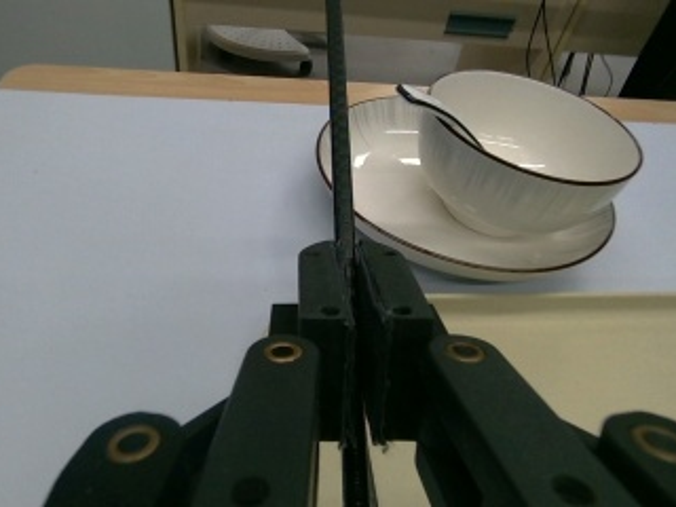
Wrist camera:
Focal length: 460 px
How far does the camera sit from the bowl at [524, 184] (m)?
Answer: It's 0.214 m away.
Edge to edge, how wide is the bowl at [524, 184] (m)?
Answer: 0.099 m
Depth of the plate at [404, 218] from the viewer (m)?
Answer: That's 0.279 m.
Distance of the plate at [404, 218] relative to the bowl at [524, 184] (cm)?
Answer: About 7.9 cm apart.
